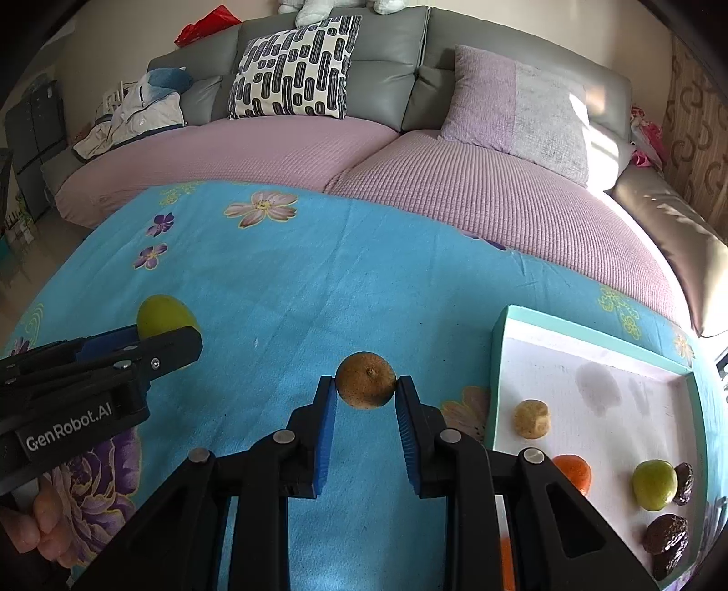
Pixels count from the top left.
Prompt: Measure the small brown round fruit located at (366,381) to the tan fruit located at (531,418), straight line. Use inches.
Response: 4.2 inches

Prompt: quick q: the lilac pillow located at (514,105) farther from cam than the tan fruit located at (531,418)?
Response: Yes

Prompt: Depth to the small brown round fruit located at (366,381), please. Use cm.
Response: 11.0 centimeters

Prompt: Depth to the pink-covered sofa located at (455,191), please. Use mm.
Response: 347 millimeters

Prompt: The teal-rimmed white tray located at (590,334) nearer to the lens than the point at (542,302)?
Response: Yes

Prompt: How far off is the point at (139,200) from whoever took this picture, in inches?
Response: 12.4 inches

